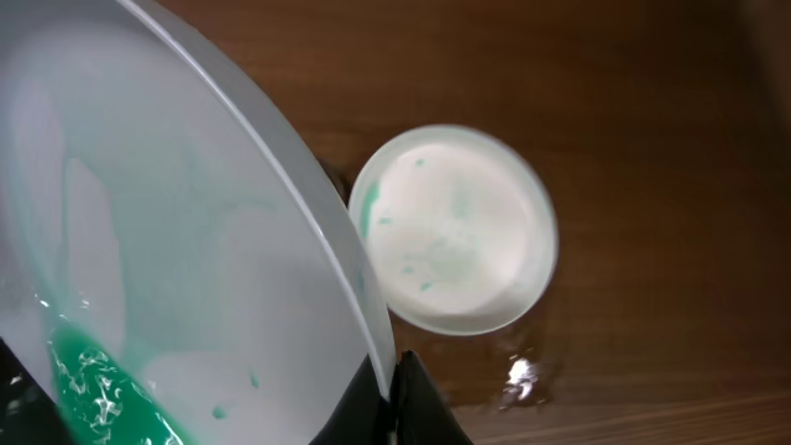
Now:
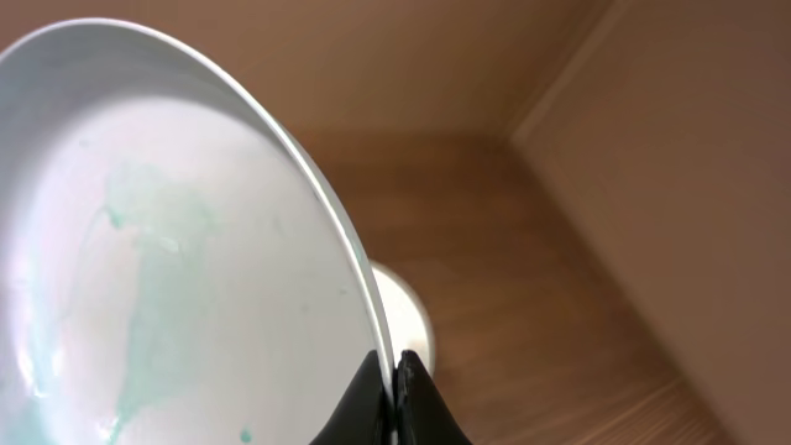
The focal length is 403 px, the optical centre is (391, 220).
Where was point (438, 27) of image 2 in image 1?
out of view
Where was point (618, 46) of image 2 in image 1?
out of view
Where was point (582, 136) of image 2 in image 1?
out of view
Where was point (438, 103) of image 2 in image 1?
out of view
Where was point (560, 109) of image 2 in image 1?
out of view
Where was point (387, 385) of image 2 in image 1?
on the gripper
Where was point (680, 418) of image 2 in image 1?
out of view
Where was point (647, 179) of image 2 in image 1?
out of view
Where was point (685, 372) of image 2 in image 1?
out of view
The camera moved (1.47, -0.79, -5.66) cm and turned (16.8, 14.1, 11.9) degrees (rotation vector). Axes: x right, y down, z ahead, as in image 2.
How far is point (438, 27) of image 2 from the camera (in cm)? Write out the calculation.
In image 1: out of view, so can't triangulate
Depth: about 54.8 cm
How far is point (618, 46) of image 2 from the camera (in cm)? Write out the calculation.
In image 1: out of view, so can't triangulate
Depth: about 63.7 cm
